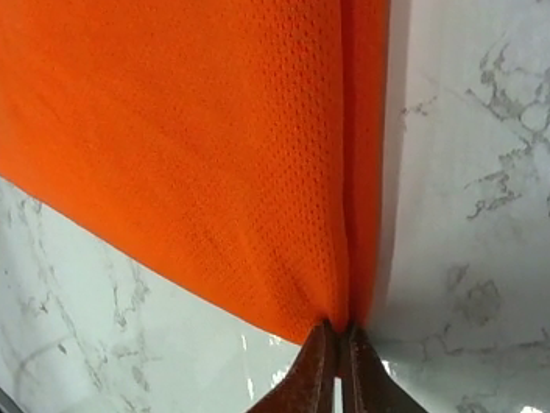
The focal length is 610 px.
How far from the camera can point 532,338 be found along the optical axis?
10.9cm

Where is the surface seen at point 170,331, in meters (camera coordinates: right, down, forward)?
(-0.039, 0.047, 0.231)

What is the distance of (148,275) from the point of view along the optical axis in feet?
0.742

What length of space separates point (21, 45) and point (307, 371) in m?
0.143

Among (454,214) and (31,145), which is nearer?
(454,214)

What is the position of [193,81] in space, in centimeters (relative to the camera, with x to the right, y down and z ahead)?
(-1.8, -2.8, 14.3)

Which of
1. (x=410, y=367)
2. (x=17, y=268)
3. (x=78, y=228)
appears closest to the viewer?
(x=410, y=367)

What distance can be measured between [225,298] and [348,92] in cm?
7.7

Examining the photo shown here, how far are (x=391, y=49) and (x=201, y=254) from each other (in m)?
0.083

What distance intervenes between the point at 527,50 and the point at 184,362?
0.178 meters

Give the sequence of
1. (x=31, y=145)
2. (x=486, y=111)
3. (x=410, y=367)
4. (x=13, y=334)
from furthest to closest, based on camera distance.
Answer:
1. (x=13, y=334)
2. (x=31, y=145)
3. (x=410, y=367)
4. (x=486, y=111)

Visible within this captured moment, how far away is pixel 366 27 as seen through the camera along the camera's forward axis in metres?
0.111

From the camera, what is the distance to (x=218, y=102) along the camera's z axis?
140 mm

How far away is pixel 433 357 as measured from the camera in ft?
0.429

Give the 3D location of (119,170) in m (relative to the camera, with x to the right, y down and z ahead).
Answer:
(-0.044, -0.010, 0.184)

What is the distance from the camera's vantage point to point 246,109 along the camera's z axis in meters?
0.133

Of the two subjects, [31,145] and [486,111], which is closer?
[486,111]

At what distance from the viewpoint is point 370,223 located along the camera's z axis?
129 mm

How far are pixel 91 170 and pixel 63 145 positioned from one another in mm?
15

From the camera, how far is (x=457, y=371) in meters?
0.127

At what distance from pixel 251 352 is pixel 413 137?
4.03 inches

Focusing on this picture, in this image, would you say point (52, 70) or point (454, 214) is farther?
point (52, 70)

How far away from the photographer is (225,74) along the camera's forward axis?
0.438 feet
